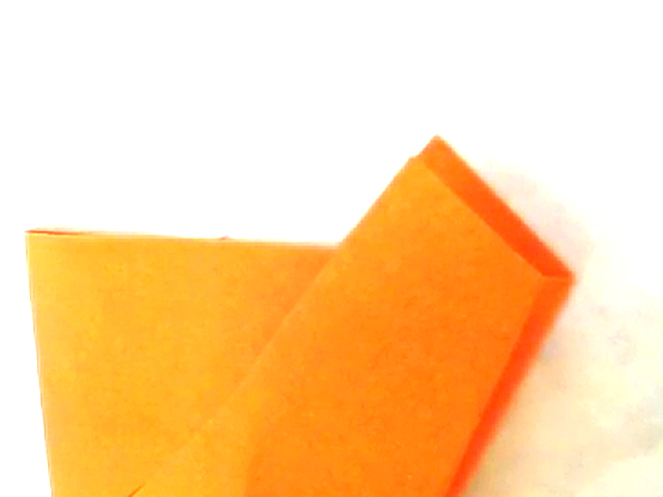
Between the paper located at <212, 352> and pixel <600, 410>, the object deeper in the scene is the paper located at <212, 352>.
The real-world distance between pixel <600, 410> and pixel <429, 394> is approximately 15 millimeters.
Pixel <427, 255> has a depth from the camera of 70 millimeters.
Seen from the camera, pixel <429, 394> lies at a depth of 72 millimeters.
